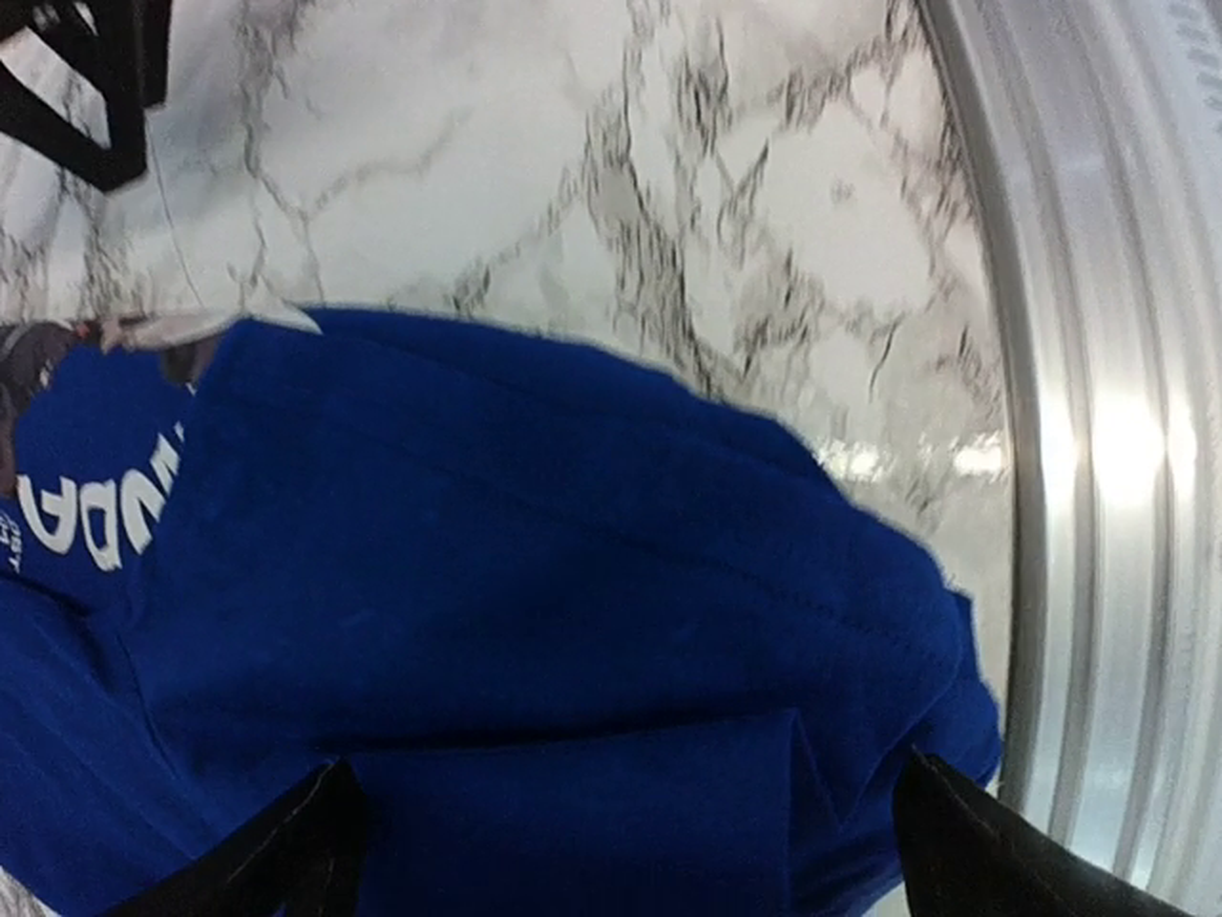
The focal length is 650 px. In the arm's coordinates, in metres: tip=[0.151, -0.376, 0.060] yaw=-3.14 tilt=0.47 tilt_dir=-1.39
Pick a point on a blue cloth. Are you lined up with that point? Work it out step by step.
Blue cloth: at (621, 669)
Going straight down, the gripper lands at: (629, 806)
Offset right in the image ~ -0.002 m
Offset up in the image ~ 0.021 m
Image right, in the arm's axes = (cos(yaw), sin(yaw)) = (cos(-3.14), sin(-3.14)) = (-1.000, -0.002)
Image up, in the arm's axes = (-sin(yaw), cos(yaw)) = (0.002, -1.000)
Move = offset right * image right + offset up * image up = -0.002 * (-1.000, -0.002) + 0.021 * (0.002, -1.000) = (0.002, -0.021) m
Target = tip + move = (0.151, -0.376) + (0.002, -0.021) = (0.153, -0.397) m
Distance to move = sqrt(0.002**2 + (-0.021)**2) = 0.021 m
Lined up (within 0.02 m)? 0.021 >= 0.02, so no
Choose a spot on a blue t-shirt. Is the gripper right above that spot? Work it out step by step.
Blue t-shirt: at (100, 438)
Going straight down, the gripper lands at: (629, 806)
Offset right in the image ~ -0.158 m
Offset up in the image ~ 0.067 m
Image right, in the arm's axes = (cos(yaw), sin(yaw)) = (cos(-3.14), sin(-3.14)) = (-1.000, -0.002)
Image up, in the arm's axes = (-sin(yaw), cos(yaw)) = (0.002, -1.000)
Move = offset right * image right + offset up * image up = -0.158 * (-1.000, -0.002) + 0.067 * (0.002, -1.000) = (0.158, -0.067) m
Target = tip + move = (0.151, -0.376) + (0.158, -0.067) = (0.309, -0.443) m
Distance to move = sqrt(0.158**2 + (-0.067)**2) = 0.172 m
Lined up (within 0.02 m)? 0.172 >= 0.02, so no
